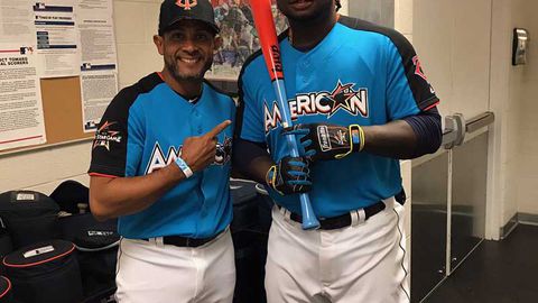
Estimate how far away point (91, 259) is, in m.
1.942
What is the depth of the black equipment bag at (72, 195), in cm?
221.5
